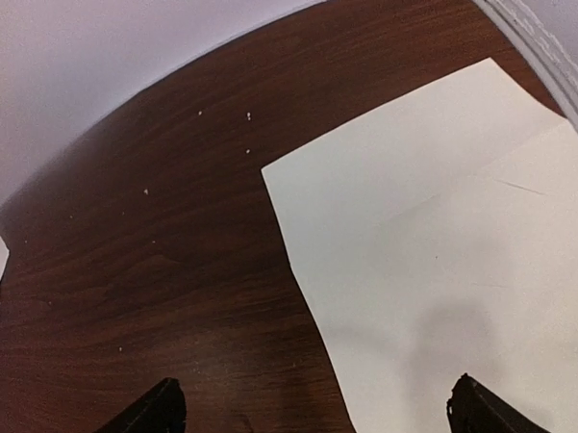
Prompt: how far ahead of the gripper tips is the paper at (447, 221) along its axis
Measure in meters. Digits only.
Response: 0.093

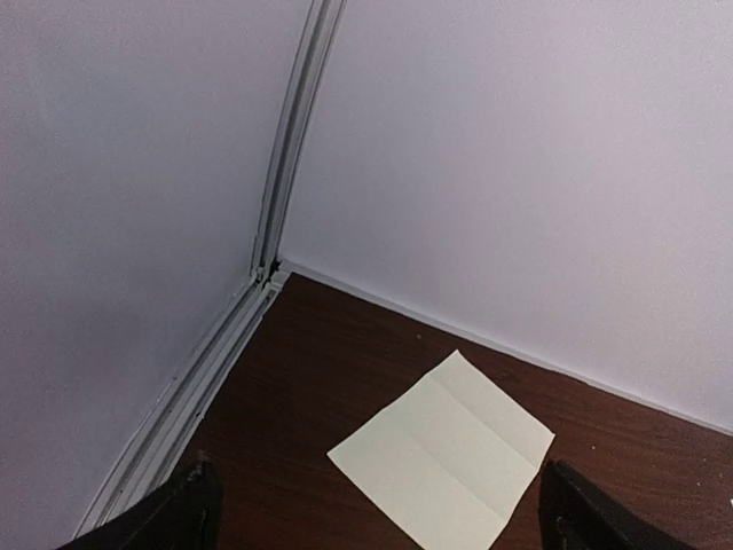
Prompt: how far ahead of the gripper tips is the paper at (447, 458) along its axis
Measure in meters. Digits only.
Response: 0.216

